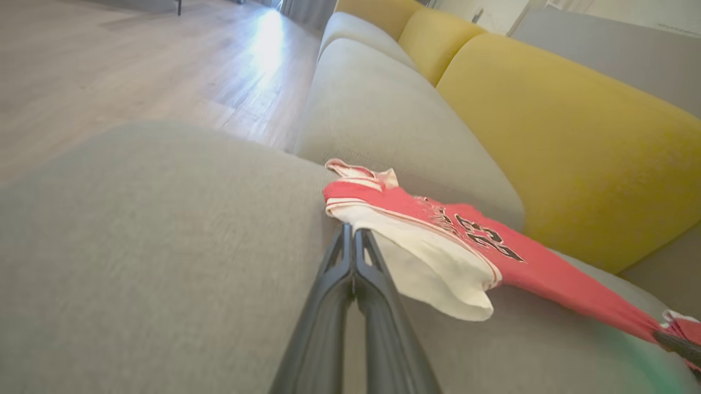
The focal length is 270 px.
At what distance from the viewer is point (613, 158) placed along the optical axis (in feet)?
1.810

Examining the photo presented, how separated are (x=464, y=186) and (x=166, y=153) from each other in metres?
0.536

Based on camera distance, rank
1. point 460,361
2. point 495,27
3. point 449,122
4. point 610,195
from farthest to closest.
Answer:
point 495,27 → point 449,122 → point 610,195 → point 460,361

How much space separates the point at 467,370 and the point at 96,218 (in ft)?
0.987

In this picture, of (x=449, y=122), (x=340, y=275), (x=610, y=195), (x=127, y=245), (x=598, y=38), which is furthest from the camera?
(x=598, y=38)

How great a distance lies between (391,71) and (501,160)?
20.95 inches

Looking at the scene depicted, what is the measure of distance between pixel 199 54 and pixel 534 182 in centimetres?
158.1

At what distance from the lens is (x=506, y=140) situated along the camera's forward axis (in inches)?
33.43

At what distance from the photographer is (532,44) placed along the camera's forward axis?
130.3cm

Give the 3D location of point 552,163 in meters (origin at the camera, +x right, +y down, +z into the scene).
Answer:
(0.524, -0.117, 0.678)

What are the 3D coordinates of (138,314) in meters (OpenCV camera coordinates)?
(-0.124, 0.062, 0.152)

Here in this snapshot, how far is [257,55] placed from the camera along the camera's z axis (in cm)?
165.0

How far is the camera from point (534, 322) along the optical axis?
10.89 inches

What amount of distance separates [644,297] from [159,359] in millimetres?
783

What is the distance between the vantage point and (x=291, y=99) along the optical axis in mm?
1389

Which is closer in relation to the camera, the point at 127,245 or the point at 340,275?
the point at 340,275

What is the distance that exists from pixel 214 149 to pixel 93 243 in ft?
0.510

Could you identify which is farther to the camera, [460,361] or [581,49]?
[581,49]

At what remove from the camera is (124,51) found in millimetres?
1063

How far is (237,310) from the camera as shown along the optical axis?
175mm

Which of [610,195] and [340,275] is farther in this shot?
[610,195]

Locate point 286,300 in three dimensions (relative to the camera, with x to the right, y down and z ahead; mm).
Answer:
(-46, 66, 192)

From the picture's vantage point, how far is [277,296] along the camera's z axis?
0.628 feet
